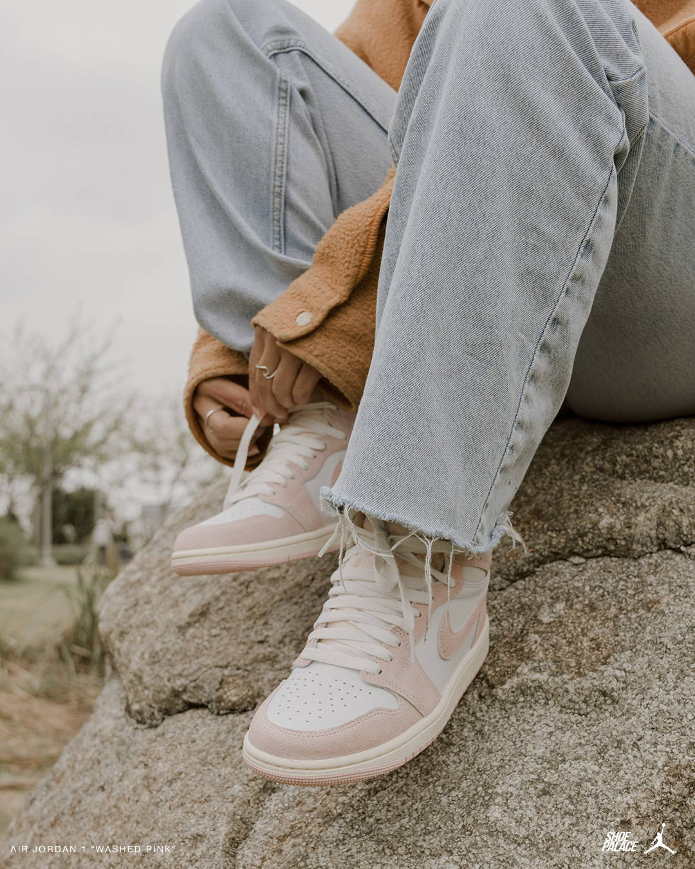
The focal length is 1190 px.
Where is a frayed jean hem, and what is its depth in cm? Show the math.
Location: (426, 531)
Edges: (322, 501), (524, 545)
Apparent size = √((524 − 322)² + (545 − 501)²) = 207 px
Physical size ≈ 18.2 cm
Distance from the camera = focal length × physical size / apparent size = 1190 × 18.2 / 207 = 104.6 cm
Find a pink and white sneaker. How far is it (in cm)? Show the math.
Location: (376, 663)
Edges: (287, 783), (459, 553)
Apparent size = √((459 − 287)² + (783 − 553)²) = 287 px
Physical size ≈ 26.8 cm
Distance from the camera = focal length × physical size / apparent size = 1190 × 26.8 / 287 = 111.1 cm
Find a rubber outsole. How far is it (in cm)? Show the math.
Location: (379, 754)
Edges: (282, 783), (486, 654)
Apparent size = √((486 − 282)² + (783 − 654)²) = 241 px
Physical size ≈ 21.9 cm
Distance from the camera = focal length × physical size / apparent size = 1190 × 21.9 / 241 = 108.1 cm
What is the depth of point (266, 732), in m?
1.066
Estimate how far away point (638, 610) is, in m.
1.266
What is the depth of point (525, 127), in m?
1.043
